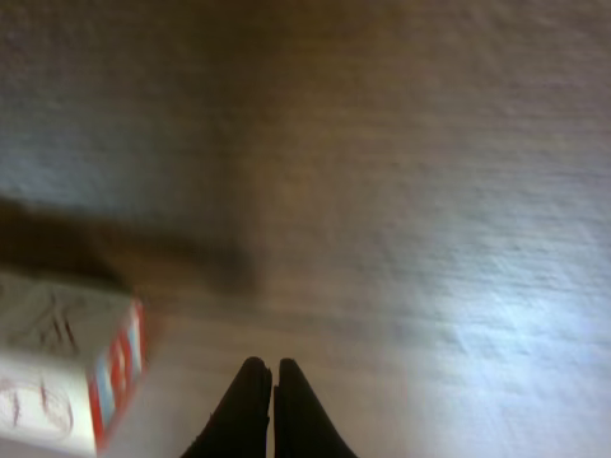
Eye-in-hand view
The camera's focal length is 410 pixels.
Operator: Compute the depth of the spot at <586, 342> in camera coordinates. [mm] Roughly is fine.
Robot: about 107 millimetres
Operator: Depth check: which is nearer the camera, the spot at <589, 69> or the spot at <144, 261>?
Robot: the spot at <589, 69>
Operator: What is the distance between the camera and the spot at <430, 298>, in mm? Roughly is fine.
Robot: about 105 millimetres
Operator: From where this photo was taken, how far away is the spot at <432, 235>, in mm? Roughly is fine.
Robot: about 97 millimetres
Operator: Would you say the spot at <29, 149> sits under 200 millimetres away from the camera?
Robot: yes
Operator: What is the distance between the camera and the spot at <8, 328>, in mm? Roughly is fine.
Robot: about 93 millimetres
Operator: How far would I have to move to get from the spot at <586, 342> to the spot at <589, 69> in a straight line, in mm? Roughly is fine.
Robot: about 66 millimetres
